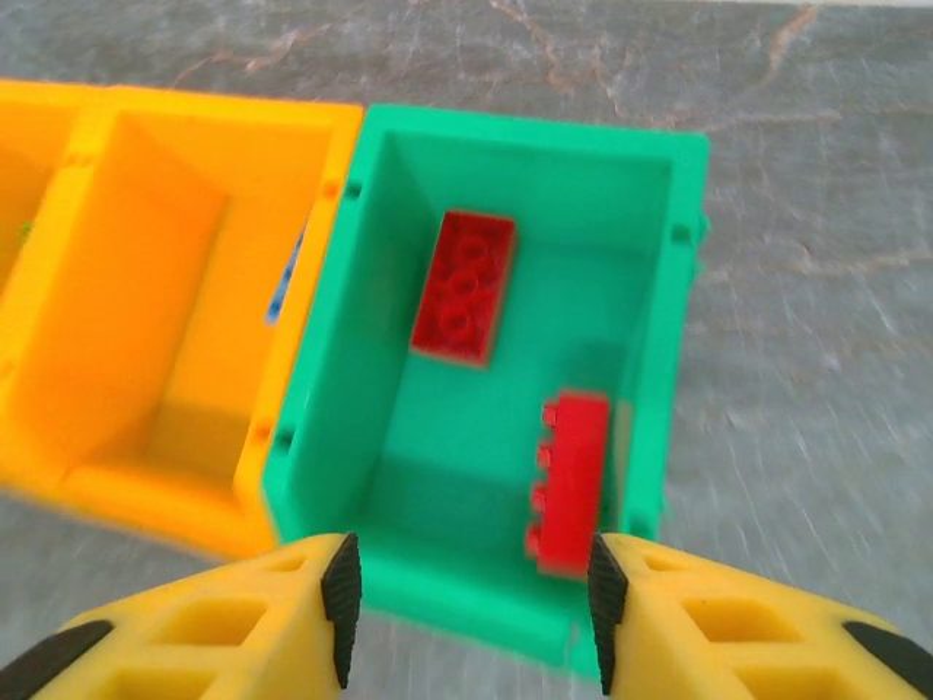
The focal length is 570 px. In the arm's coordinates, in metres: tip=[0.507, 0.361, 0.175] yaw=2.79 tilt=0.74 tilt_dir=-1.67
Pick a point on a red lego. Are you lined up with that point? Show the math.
Red lego: pixel (474, 251)
Where the gripper would land if it went straight down: (548, 524)
Error right in the image ≈ -0.028 m
Error up in the image ≈ 0.112 m
Image right, in the arm's axes = (cos(yaw), sin(yaw)) = (cos(2.79), sin(2.79)) = (-0.939, 0.344)
Image up, in the arm's axes = (-sin(yaw), cos(yaw)) = (-0.344, -0.939)
Move = error right · image right + error up · image up = -0.028 · (-0.939, 0.344) + 0.112 · (-0.344, -0.939) = (-0.012, -0.115) m
Goal = tip + move = (0.507, 0.361) + (-0.012, -0.115) = (0.495, 0.246) m
Distance to move = √((-0.012)² + (-0.115)²) = 0.116 m
Lined up (within 0.02 m)? 0.116 ≥ 0.02, so no
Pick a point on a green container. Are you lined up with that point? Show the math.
Green container: pixel (403, 448)
Where the gripper would land if it went straight down: (548, 524)
Error right in the image ≈ -0.067 m
Error up in the image ≈ 0.031 m
Image right, in the arm's axes = (cos(yaw), sin(yaw)) = (cos(2.79), sin(2.79)) = (-0.939, 0.344)
Image up, in the arm's axes = (-sin(yaw), cos(yaw)) = (-0.344, -0.939)
Move = error right · image right + error up · image up = -0.067 · (-0.939, 0.344) + 0.031 · (-0.344, -0.939) = (0.052, -0.052) m
Goal = tip + move = (0.507, 0.361) + (0.052, -0.052) = (0.559, 0.309) m
Distance to move = √(0.052² + (-0.052)²) = 0.074 m
Lined up (within 0.02 m)? 0.074 ≥ 0.02, so no
